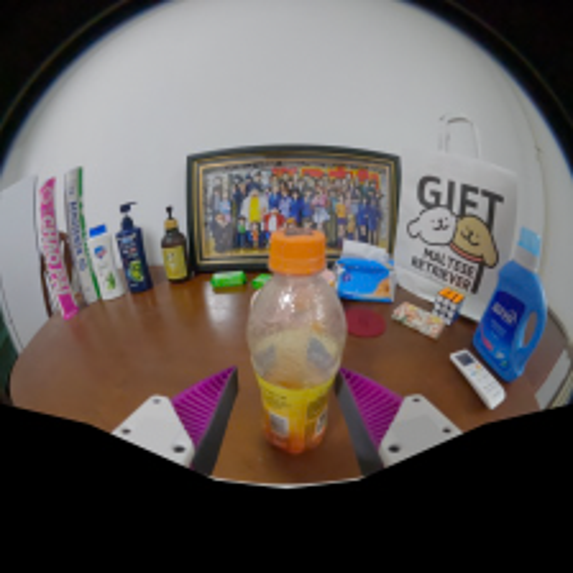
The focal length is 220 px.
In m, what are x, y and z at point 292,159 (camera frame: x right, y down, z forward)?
(0.014, -0.341, 0.541)

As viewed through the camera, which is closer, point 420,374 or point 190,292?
point 420,374

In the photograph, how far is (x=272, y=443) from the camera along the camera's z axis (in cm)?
18.5

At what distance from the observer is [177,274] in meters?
0.55

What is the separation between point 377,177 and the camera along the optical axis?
56.5 centimetres

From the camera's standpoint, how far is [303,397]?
0.433 feet

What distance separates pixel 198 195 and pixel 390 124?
62.7 centimetres

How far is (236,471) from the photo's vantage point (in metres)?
0.16

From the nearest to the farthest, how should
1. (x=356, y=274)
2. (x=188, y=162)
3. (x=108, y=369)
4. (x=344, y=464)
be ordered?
(x=344, y=464)
(x=108, y=369)
(x=356, y=274)
(x=188, y=162)

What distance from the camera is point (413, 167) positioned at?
0.41 metres

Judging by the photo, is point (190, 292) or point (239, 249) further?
point (239, 249)

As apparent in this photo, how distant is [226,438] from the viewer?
196 mm

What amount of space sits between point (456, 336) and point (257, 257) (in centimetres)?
53.3

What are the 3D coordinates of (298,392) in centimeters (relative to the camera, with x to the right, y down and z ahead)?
(0.6, 6.7, 12.9)

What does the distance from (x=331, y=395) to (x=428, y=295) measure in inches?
14.39

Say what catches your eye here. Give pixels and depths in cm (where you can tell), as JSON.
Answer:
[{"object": "blue detergent bottle", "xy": [512, 321]}, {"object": "remote", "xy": [477, 379]}, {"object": "blue cup", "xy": [364, 274], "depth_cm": 47.2}, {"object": "round wooden table", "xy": [129, 359], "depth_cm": 29.4}, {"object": "clear plastic bottle", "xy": [295, 346]}, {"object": "white gift bag", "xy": [461, 231], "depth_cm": 35.4}]

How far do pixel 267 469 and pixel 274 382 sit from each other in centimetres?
12.9

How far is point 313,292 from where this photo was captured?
0.12 m
